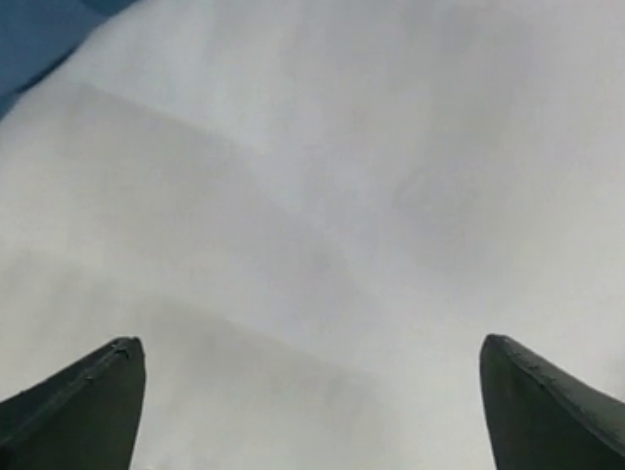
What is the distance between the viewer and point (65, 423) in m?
0.102

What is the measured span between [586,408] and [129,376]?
0.089m

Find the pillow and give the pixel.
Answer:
(399, 166)

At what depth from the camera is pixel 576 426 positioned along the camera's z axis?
9.3 centimetres

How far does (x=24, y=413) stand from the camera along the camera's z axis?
97 millimetres

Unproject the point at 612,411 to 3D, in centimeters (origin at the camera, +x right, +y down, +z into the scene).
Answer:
(4.5, 2.6, 9.7)

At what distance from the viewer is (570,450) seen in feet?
0.316

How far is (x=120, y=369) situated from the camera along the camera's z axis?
131 mm

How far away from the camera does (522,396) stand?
118 mm

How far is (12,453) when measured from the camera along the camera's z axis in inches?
3.31

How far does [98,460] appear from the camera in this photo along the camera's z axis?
0.385 ft

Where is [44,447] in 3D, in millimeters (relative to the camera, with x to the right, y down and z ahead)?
(-39, 31, 94)
